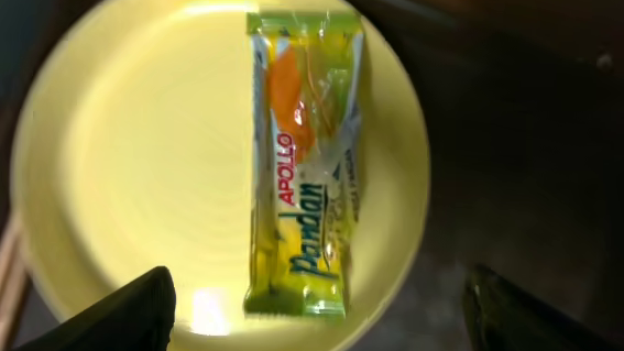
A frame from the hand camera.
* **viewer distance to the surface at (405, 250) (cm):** 15
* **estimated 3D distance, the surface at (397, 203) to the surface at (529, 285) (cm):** 7
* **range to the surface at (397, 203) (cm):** 16
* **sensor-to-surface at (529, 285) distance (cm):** 17
